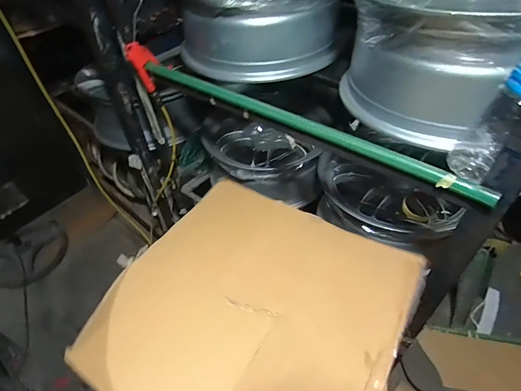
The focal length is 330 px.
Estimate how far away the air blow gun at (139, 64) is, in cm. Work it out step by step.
Endpoints: (127, 44), (155, 90)
Actual size ≈ 14.4 cm
Size in pixels = √((155 - 127)² + (90 - 44)²) = 54 px
Depth = focal length × actual size / size in pixels = 330 × 14.4 / 54 = 88.0 cm
